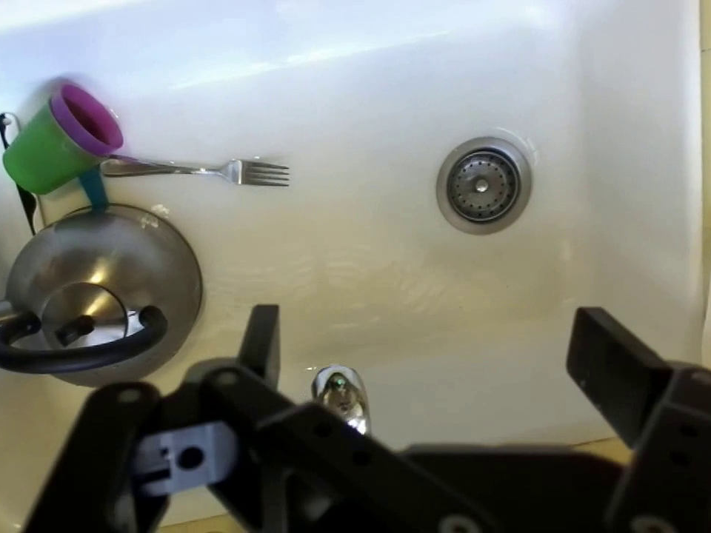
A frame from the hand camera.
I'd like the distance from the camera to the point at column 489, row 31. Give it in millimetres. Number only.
594

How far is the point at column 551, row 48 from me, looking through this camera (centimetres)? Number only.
60.3

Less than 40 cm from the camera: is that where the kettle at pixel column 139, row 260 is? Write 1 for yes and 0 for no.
0

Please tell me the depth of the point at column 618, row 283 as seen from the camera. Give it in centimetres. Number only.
62.2

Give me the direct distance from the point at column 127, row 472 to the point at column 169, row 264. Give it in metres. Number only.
0.510

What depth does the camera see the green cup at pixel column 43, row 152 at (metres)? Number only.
0.520

